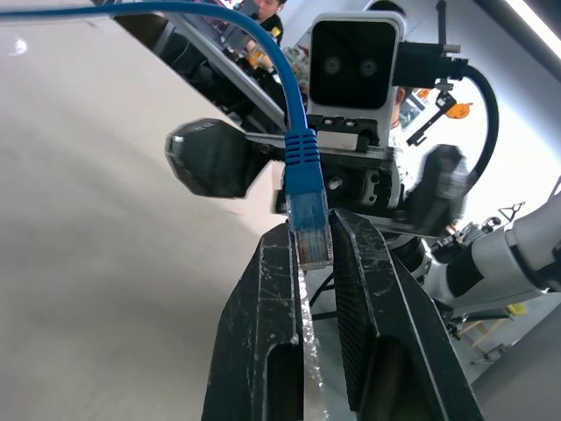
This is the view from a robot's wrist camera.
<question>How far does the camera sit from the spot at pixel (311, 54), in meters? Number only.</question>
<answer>0.163</answer>
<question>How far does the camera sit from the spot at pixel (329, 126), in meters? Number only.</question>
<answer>0.156</answer>
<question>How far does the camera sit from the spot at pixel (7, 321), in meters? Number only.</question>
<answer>0.149</answer>
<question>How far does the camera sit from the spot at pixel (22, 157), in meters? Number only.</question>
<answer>0.220</answer>
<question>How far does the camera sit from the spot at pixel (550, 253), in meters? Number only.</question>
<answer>0.279</answer>
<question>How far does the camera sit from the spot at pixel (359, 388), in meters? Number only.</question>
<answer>0.065</answer>
